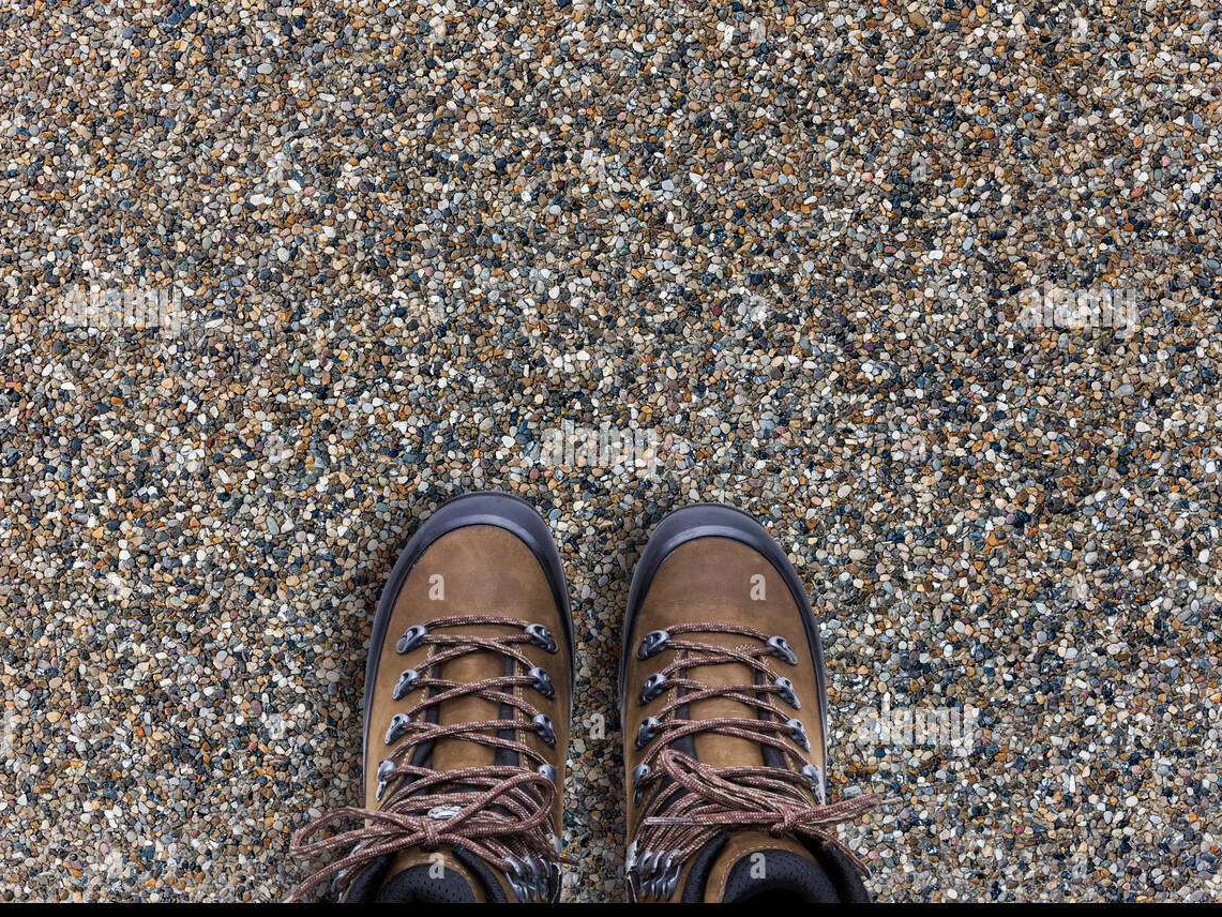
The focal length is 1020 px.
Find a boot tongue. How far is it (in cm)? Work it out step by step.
Pixel: (766, 872)
Endpoints: (692, 871), (830, 878)
Apparent span = sqrt((830 - 692)^2 + (878 - 871)^2) = 138 px
Real span: about 6.5 cm
Depth = focal length * real span / apparent span = 1020 * 6.5 / 138 = 48.0 cm
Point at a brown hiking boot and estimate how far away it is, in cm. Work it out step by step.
Pixel: (461, 719)
Endpoints: (427, 900), (502, 496)
Apparent span = sqrt((502 - 427)^2 + (900 - 496)^2) = 411 px
Real span: about 21.9 cm
Depth = focal length * real span / apparent span = 1020 * 21.9 / 411 = 54.4 cm
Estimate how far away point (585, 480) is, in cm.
55.8
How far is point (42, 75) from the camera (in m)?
0.565
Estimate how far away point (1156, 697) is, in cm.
55.5
